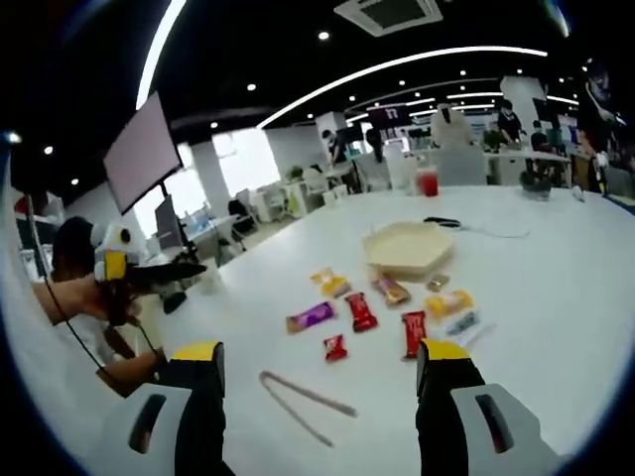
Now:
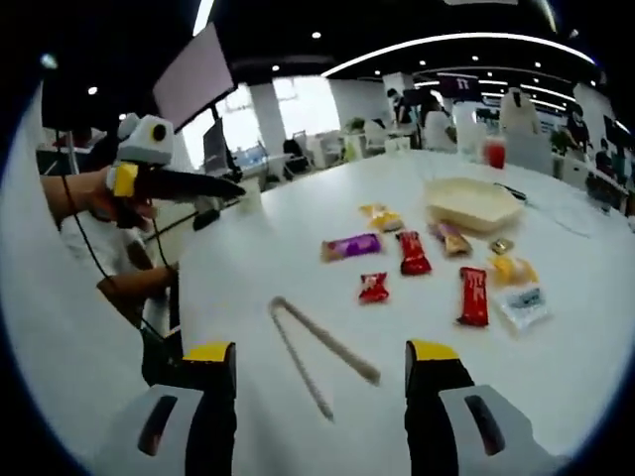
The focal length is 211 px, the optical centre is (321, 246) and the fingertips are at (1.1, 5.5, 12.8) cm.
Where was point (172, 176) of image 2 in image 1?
[144, 270]
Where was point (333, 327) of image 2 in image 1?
[313, 385]
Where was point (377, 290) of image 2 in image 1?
[337, 350]
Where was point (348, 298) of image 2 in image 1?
[317, 361]
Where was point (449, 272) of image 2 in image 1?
[393, 320]
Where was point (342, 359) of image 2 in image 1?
[327, 406]
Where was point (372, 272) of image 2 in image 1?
[331, 336]
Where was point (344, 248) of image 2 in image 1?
[305, 320]
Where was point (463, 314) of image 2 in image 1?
[408, 353]
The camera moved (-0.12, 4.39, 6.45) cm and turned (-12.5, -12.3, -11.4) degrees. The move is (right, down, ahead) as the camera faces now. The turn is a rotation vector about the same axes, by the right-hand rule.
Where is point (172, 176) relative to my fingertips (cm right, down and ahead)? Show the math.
In image 1: (144, 270)
Lens distortion: too large to triangulate
Estimated depth ≈ 20.9 cm
Right of the camera ≈ -19.2 cm
Down from the camera ≈ -9.0 cm
Offset = (right, down, depth) - fingertips = (-19.2, -9.0, 20.9) - (1.1, 5.5, 12.8) = (-20.3, -14.5, 8.1) cm
Between the fingers? no
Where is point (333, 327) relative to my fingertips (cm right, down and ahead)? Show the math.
In image 1: (313, 385)
Lens distortion: too large to triangulate
Estimated depth ≈ 19.1 cm
Right of the camera ≈ 1.2 cm
Down from the camera ≈ 7.8 cm
Offset = (right, down, depth) - fingertips = (1.2, 7.8, 19.1) - (1.1, 5.5, 12.8) = (0.1, 2.3, 6.3) cm
Between the fingers? no
